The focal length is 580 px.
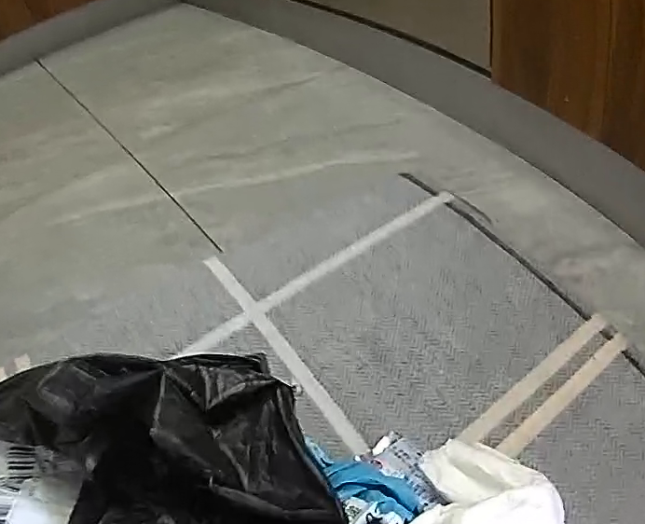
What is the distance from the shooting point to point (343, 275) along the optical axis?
29.4 cm

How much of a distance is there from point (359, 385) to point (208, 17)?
4.357 ft

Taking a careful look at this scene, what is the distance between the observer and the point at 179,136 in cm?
88.9

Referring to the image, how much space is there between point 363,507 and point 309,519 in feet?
0.14

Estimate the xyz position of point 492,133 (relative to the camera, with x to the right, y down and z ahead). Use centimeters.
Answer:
(25.4, -19.4, 80.8)

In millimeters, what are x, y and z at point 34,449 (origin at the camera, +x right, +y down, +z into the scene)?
(-76, 48, 132)

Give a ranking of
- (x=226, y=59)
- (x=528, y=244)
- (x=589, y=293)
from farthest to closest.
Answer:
(x=226, y=59) > (x=528, y=244) > (x=589, y=293)

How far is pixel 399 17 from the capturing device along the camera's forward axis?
84.5cm

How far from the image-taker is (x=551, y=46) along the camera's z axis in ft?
2.06

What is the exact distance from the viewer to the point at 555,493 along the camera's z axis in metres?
0.17

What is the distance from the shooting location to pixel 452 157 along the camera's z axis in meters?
0.79

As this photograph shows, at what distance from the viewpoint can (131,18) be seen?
55.89 inches

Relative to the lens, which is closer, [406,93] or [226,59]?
[406,93]

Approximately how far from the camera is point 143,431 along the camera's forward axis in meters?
0.12

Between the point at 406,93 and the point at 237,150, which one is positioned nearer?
the point at 237,150

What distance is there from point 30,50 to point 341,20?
842 millimetres

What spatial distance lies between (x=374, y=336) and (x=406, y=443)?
58 mm
